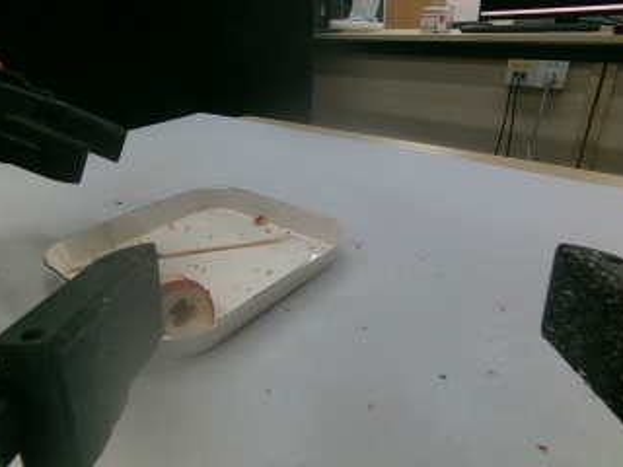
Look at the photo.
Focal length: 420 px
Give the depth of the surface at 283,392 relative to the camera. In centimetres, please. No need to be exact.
It's roughly 18 centimetres from the lens.

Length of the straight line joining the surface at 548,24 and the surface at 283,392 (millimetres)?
1548 millimetres

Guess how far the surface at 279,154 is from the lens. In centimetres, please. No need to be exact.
The depth is 49 centimetres.

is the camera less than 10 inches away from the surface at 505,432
yes

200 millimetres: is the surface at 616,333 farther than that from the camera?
no

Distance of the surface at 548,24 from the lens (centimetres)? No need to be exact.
132 centimetres, roughly.

